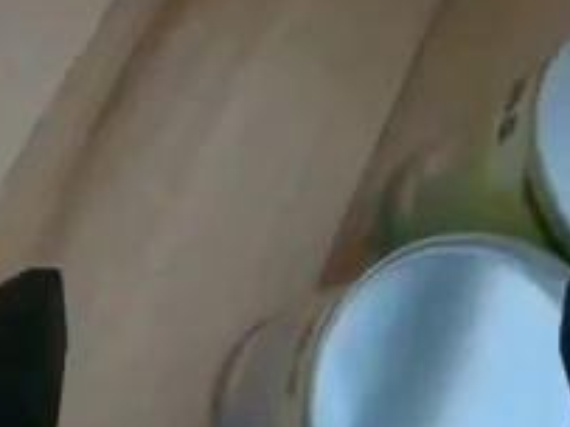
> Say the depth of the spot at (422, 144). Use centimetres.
The depth is 28.8 cm.
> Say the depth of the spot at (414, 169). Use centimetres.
The depth is 25.5 cm.
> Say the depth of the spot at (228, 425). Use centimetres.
The depth is 23.7 cm.
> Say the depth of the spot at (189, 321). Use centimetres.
The depth is 25.7 cm.
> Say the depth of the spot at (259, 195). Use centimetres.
The depth is 27.1 cm.
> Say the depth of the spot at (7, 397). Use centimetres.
The depth is 8.5 cm.
